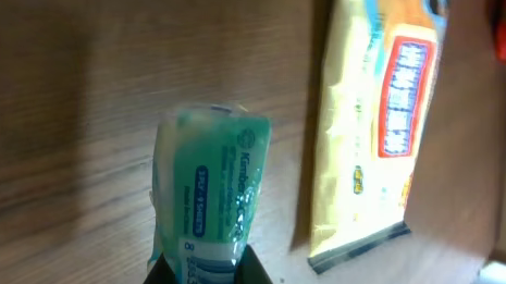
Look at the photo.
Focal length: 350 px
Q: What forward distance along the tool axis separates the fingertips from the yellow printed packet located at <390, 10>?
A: 0.170 m in the pointing direction.
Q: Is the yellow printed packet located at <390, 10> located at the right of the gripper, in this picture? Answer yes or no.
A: Yes
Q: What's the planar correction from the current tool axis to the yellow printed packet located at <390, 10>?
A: The gripper should go 0.116 m to the right and 0.048 m up.
